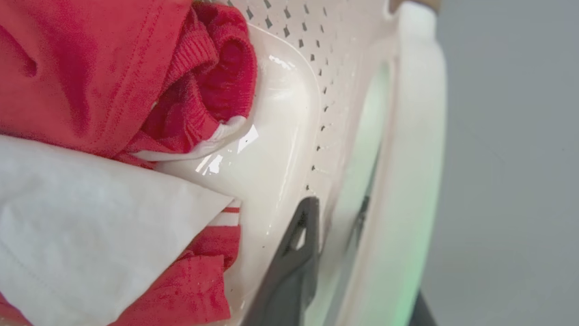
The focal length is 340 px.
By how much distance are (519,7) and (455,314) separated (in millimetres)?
233

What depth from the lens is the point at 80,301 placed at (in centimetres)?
18.1

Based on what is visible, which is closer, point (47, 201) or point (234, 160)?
point (47, 201)

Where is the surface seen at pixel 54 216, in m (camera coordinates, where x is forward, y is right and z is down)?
(0.182, -0.118, 0.027)

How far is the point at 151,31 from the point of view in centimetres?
20.2

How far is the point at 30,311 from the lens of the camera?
0.175 meters

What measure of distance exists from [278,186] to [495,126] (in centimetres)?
16.7

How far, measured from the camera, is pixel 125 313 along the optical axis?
0.199 m

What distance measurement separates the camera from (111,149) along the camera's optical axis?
208mm

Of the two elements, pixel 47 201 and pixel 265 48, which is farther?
pixel 265 48

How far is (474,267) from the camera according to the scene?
0.752ft

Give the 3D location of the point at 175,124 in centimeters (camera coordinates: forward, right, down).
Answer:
(22.6, -7.1, -2.4)

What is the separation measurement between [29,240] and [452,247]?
254 millimetres

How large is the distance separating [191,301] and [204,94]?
0.428 ft

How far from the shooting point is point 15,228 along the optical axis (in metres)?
0.175

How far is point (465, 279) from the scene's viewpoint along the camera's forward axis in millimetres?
229

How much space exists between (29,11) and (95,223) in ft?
0.380

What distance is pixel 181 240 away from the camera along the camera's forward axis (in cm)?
20.8

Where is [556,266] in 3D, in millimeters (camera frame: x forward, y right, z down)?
(222, 197, 76)

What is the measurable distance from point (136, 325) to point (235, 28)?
19.1cm
